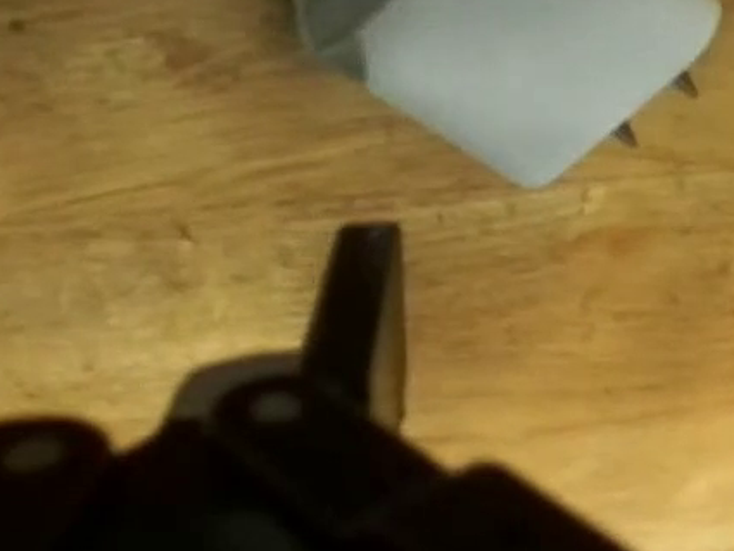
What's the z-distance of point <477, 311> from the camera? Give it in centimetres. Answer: 24.9cm
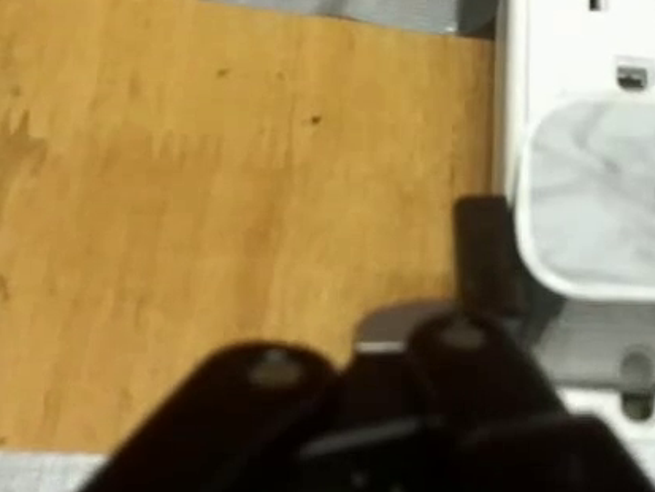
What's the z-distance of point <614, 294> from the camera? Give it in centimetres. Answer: 13.7cm
